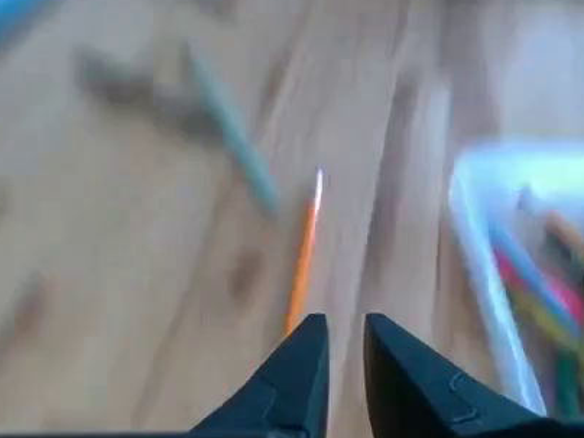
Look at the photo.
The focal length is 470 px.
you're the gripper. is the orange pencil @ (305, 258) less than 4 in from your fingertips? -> nope
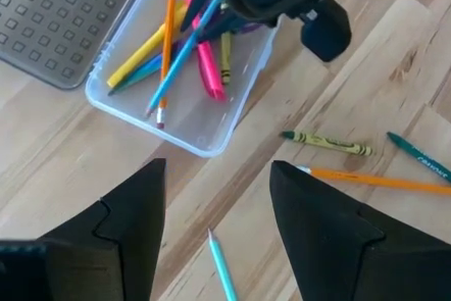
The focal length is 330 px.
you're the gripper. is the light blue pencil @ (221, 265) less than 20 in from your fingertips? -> yep
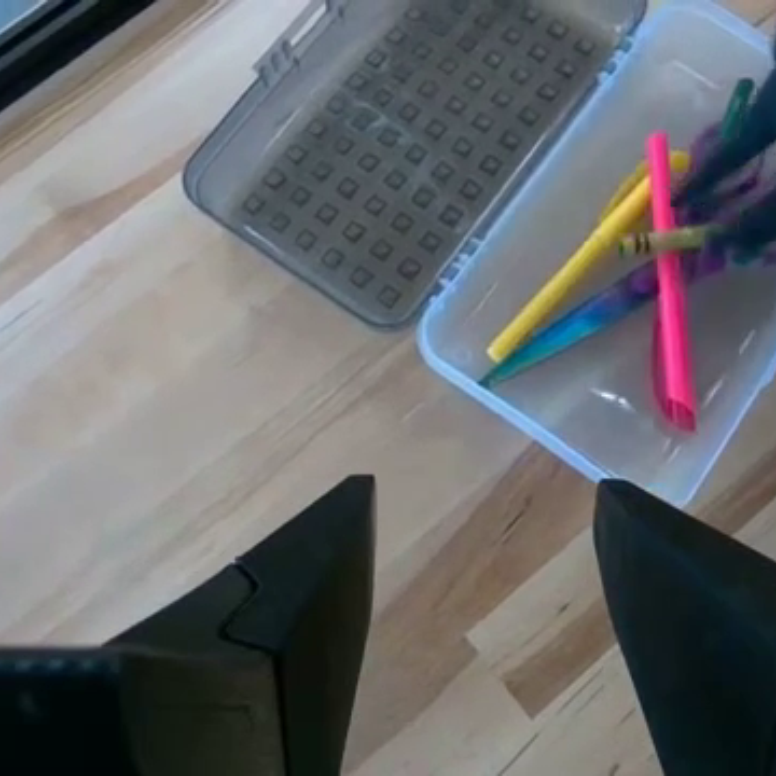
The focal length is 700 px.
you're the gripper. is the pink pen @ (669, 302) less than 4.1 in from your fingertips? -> nope
